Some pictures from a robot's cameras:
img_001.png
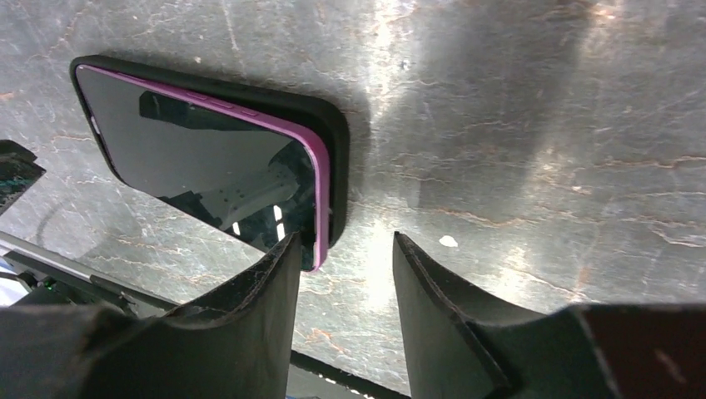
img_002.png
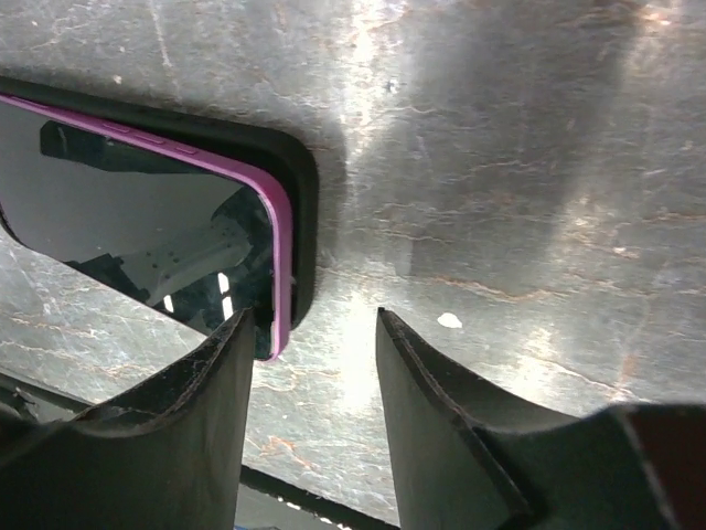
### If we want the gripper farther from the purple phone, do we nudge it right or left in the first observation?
right

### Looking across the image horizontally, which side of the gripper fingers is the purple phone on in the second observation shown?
left

